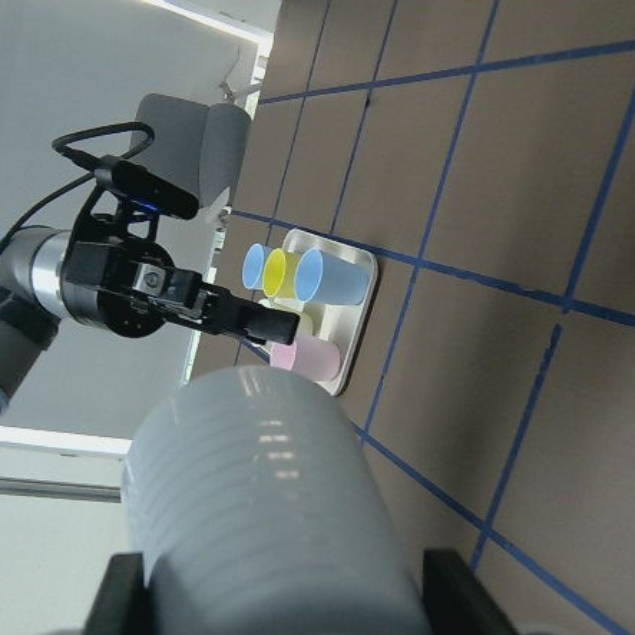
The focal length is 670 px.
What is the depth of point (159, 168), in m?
2.254
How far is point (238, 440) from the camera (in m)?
0.161
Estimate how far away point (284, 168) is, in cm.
126.8
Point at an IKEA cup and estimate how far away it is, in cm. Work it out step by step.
Pixel: (252, 268)
Edges: (248, 288), (260, 244)
Size in the image = √((260 - 248)² + (288 - 244)²) = 46 px
Physical size ≈ 7.7 cm
Distance from the camera = focal length · physical size / size in the image = 670 · 7.7 / 46 = 112.2 cm
